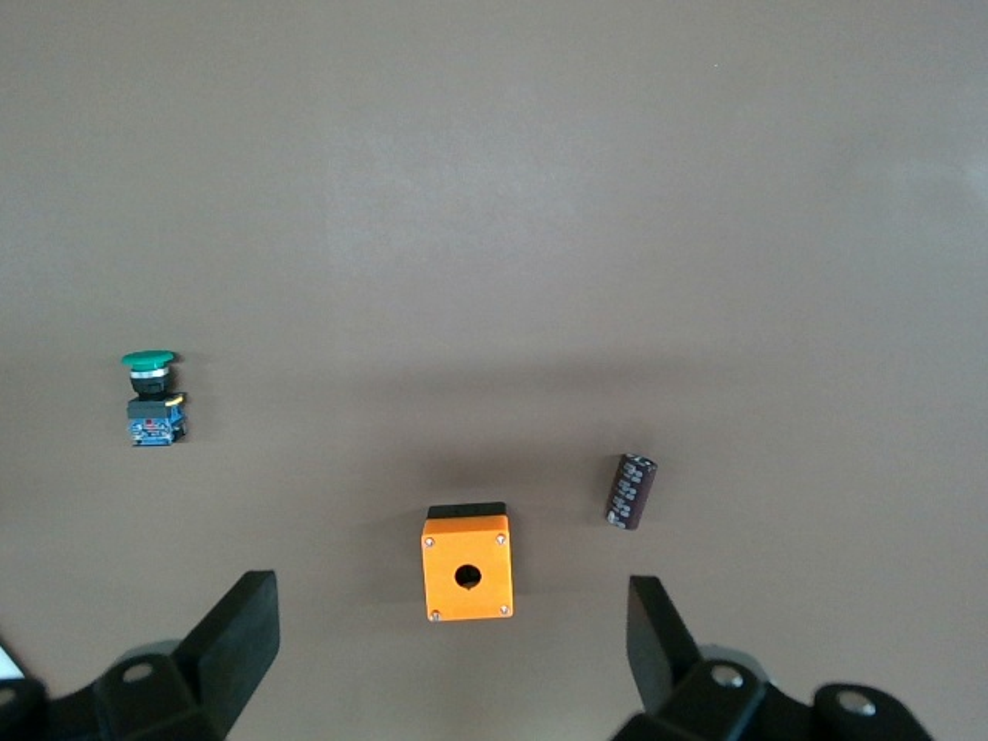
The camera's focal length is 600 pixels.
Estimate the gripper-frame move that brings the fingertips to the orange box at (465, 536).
0.5 inches to the left, 4.4 inches down, 12.4 inches forward.
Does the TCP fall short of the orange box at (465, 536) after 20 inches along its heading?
Nope.
